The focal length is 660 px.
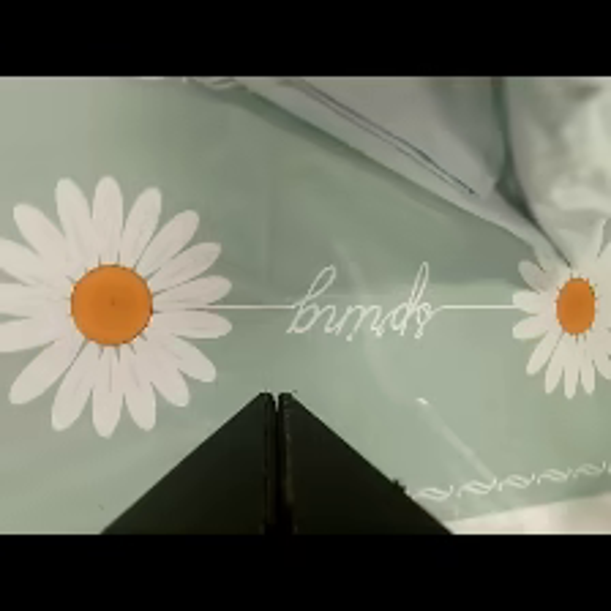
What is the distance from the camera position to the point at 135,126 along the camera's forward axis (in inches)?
12.23

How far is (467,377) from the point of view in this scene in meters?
0.41

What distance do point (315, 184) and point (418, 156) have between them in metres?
0.07

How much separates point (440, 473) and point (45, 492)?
23.0 cm

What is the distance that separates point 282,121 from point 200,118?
0.149 feet

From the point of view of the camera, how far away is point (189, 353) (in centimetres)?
32.6

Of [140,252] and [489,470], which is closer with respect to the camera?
[140,252]

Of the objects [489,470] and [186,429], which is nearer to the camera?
[186,429]

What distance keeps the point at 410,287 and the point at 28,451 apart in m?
0.22

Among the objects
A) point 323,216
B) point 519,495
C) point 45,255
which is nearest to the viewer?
point 45,255

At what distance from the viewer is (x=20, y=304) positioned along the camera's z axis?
0.29 meters

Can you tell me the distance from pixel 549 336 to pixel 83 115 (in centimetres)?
32.0

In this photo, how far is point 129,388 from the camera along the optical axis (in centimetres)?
31.3

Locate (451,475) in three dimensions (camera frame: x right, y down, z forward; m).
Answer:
(0.103, 0.099, 0.405)

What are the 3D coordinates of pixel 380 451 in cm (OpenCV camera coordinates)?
(5.6, 7.9, 38.1)

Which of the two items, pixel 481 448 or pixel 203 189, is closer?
pixel 203 189

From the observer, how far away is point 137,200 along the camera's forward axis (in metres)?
0.31

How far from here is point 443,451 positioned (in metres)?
0.40

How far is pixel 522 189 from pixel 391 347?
0.467 feet

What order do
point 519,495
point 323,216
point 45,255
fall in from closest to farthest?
point 45,255, point 323,216, point 519,495

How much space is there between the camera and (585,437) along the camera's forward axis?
1.498 feet

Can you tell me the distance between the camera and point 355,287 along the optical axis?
0.37 meters

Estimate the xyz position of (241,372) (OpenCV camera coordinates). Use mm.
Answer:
(-22, 29, 339)
